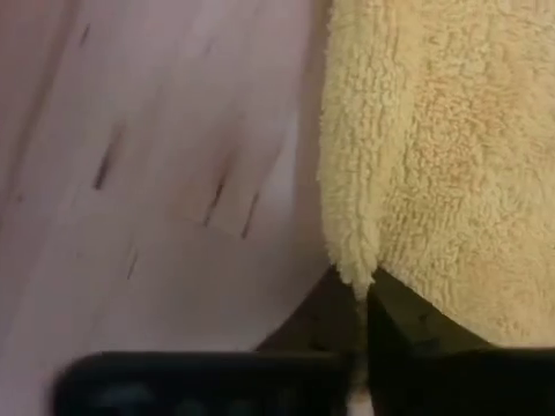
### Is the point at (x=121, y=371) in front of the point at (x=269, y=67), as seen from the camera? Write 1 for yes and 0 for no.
1

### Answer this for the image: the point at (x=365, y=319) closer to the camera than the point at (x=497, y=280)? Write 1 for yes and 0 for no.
1

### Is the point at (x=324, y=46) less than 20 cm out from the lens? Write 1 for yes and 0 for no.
1

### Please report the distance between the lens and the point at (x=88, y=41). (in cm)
about 8.1 cm

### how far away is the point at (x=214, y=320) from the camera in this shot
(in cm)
about 9.7 cm

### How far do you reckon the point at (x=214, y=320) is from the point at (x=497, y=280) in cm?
about 8.5 cm

